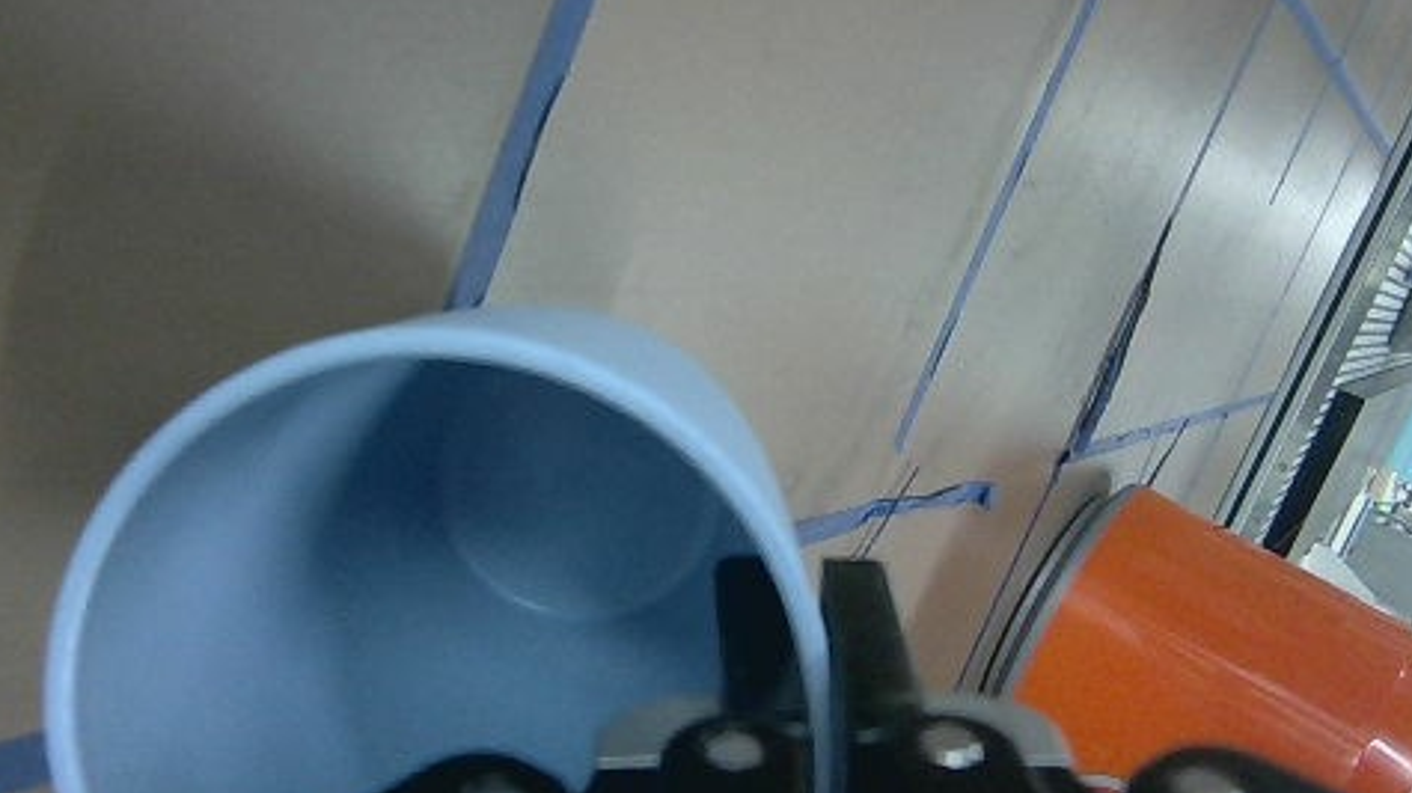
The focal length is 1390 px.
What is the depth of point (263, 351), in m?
0.210
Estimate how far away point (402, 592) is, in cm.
22.0
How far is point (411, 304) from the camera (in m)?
0.233
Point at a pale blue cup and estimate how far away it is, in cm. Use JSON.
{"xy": [426, 539], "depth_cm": 23.2}
